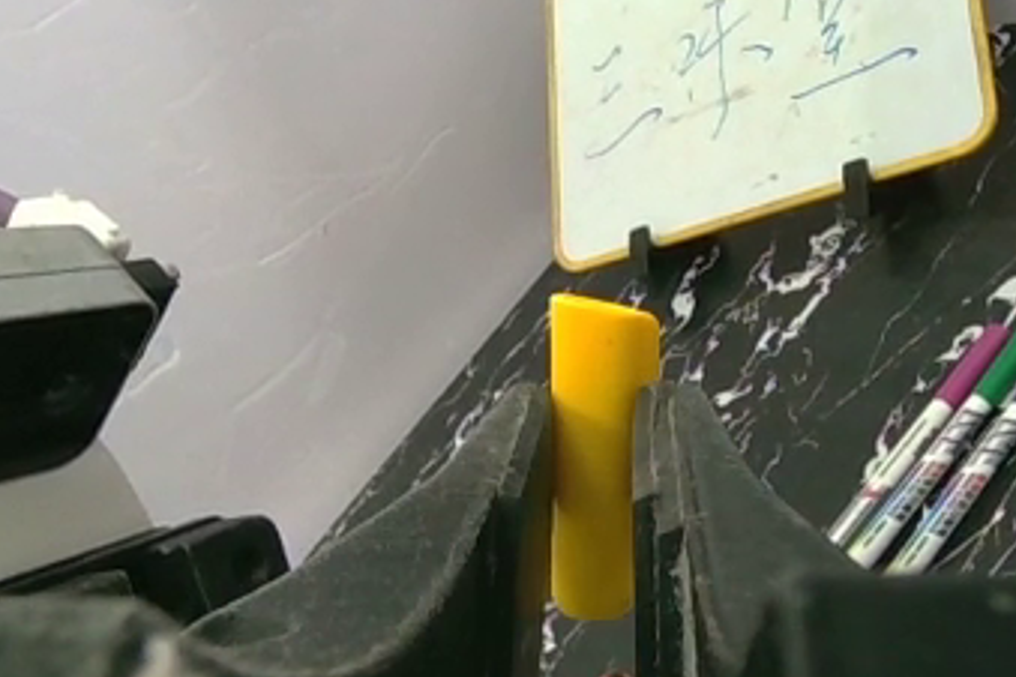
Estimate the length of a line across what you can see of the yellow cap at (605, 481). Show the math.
Actual size: about 4.1 cm
Endpoints: (605, 304), (605, 618)
Apparent size = 618 - 304 = 314 px
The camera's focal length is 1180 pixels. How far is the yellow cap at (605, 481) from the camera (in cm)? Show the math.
Distance = focal length * actual size / apparent size = 1180 * 4.1 / 314 = 15.4 cm
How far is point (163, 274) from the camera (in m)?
0.221
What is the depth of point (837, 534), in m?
0.465
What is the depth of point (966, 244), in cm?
56.1
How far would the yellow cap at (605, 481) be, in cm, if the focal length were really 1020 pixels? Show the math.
Distance = focal length * actual size / apparent size = 1020 * 4.1 / 314 = 13.3 cm
